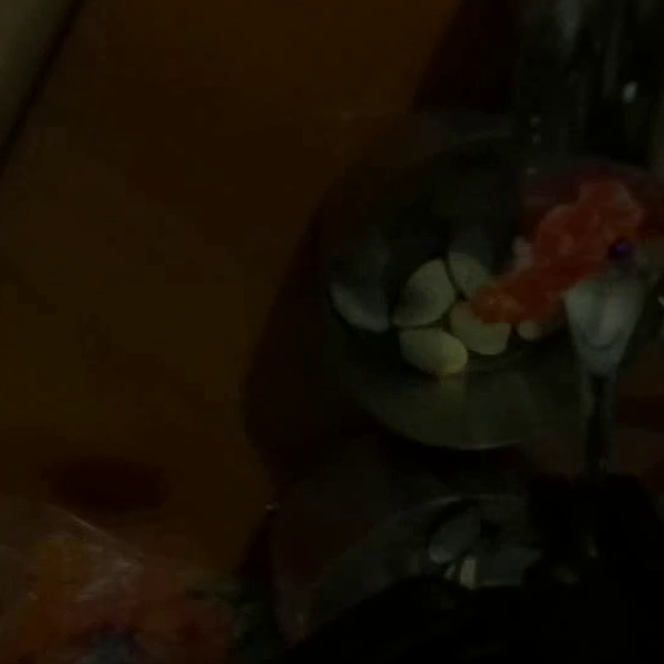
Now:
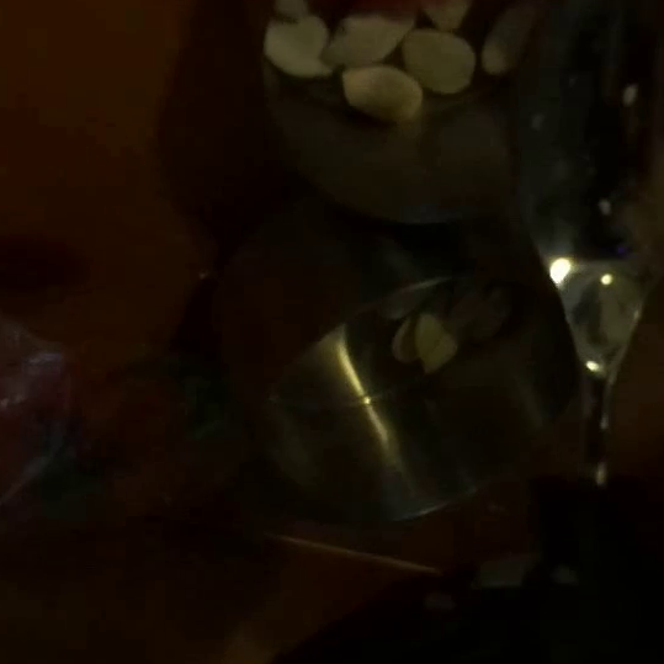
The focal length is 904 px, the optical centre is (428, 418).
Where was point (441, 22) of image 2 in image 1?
[482, 297]
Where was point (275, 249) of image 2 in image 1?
[331, 476]
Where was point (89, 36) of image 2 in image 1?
[199, 292]
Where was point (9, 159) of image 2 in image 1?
[122, 388]
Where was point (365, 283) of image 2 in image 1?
[403, 501]
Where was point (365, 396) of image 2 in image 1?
hidden
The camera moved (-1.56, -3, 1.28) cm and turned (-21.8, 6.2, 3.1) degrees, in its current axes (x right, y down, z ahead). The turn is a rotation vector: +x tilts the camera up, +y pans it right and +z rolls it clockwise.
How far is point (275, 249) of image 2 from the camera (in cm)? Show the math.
Same point in image 1: (331, 476)
Lens distortion: small
Corrected for the turn = (331, 476) rotated by (21.8, -6.2, -3.1) degrees = (216, 128)
Disparity in y = 128 − 249 = -121 px
Pixels from centre = 128 − 418 = -290 px
Depth = (focal length × move down − pixels from centre × move ahead) / disparity = (904 × (-3) − (-290) × 1.28) / (-121) = (-2712 − (-371.2)) / (-121) = -2340.8 / (-121) = 19.3 cm
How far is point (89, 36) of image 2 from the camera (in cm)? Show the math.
Same point in image 1: (199, 292)
Lens distortion: small
Corrected for the turn = (199, 292) rotated by (21.8, -6.2, -3.1) degrees = (31, -93)
Disparity in y = -93 − 36 = -129 px
Pixels from centre = -93 − 418 = -511 px
Depth = (focal length × move down − pixels from centre × move ahead) / disparity = (904 × (-3) − (-511) × 1.28) / (-129) = (-2712 − (-654.08)) / (-129) = -2057.92 / (-129) = 16.0 cm
